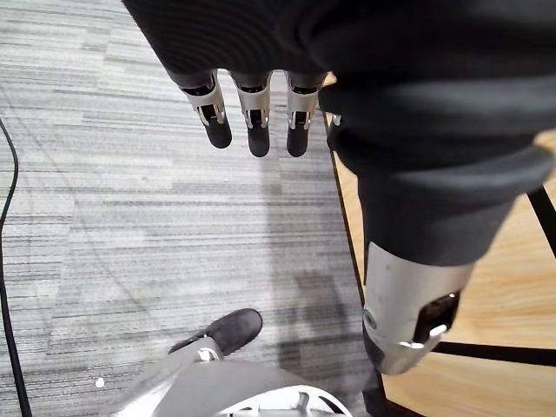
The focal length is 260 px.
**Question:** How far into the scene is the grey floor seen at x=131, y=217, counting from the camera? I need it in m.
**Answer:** 0.620

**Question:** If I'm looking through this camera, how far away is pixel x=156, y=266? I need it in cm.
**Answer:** 59.8

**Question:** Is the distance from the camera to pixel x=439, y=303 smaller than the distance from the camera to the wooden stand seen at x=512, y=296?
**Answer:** yes

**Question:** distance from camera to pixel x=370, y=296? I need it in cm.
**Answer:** 8.6

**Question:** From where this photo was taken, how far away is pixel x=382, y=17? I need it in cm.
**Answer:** 4.5

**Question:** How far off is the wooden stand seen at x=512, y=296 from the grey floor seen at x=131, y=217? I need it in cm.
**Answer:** 70.5

